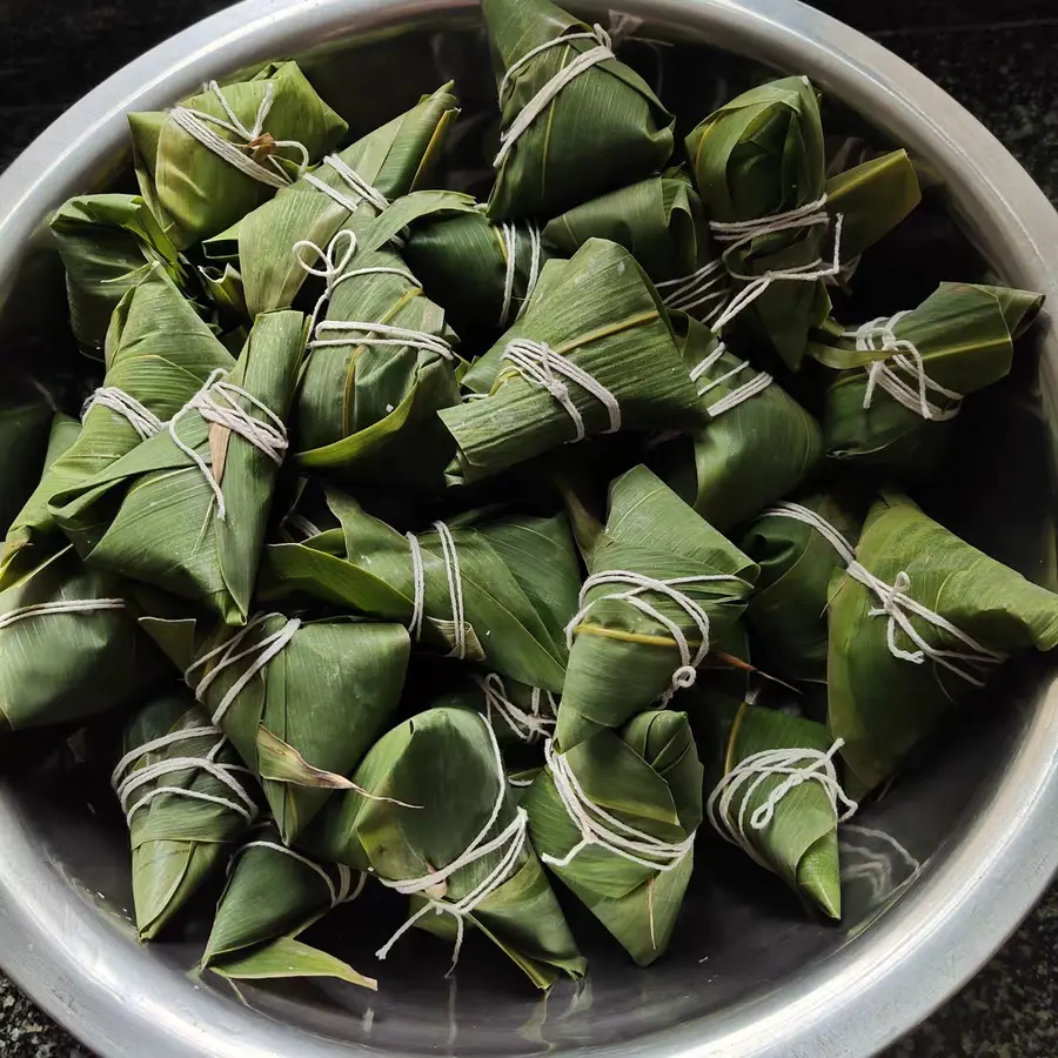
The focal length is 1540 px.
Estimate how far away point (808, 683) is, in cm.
59.4
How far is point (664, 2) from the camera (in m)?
0.580
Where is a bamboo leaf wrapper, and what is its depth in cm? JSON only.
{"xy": [488, 581], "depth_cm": 54.8}
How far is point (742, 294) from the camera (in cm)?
57.6
